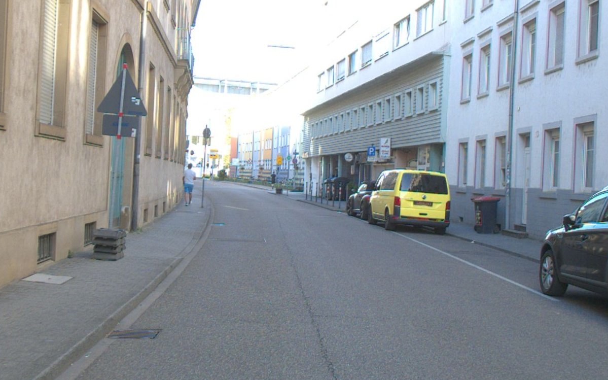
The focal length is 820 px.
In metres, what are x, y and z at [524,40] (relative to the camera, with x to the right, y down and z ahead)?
(6.57, -4.27, 25.03)

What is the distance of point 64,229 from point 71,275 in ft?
5.68

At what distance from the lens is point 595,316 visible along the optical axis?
10.6 m

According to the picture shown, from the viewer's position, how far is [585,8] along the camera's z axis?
20.7 meters

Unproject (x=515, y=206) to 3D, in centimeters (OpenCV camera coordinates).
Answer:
(622, 47, 2474)

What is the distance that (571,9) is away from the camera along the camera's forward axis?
21.3 meters

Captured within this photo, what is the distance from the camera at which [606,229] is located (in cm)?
1085

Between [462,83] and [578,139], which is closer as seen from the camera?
[578,139]

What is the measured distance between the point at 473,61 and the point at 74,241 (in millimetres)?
20492

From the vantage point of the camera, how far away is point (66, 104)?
12105 millimetres

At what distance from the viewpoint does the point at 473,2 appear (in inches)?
1225

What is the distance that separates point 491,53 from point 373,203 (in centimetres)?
630

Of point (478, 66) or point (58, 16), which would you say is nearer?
point (58, 16)

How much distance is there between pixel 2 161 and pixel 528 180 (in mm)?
17138

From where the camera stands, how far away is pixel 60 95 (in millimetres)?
12082

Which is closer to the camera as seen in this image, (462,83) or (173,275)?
(173,275)

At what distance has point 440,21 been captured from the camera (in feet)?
115

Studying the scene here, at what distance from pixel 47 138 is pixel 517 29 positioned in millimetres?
17960

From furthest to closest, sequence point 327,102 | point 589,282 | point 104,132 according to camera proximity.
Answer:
point 327,102, point 104,132, point 589,282

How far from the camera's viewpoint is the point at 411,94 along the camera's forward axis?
126ft

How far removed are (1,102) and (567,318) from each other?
717 centimetres

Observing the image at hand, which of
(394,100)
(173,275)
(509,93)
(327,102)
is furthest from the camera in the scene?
(327,102)

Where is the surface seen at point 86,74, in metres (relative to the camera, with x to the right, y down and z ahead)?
(-3.61, -1.83, 13.34)
